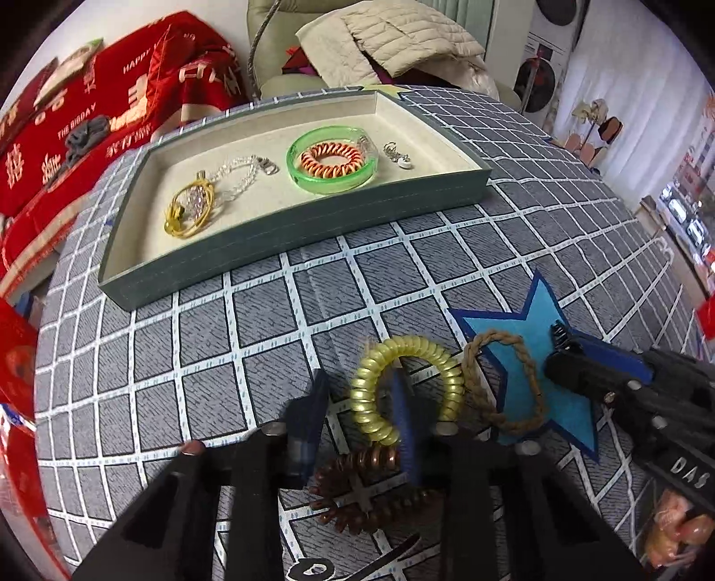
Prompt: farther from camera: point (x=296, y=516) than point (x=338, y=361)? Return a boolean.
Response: false

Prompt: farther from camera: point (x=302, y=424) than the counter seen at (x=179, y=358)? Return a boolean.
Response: false

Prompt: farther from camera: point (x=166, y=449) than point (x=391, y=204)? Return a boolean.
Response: false

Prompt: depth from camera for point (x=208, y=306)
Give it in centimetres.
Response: 14.9

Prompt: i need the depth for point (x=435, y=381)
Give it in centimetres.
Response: 13.1

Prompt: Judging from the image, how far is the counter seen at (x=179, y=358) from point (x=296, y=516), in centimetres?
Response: 10.5

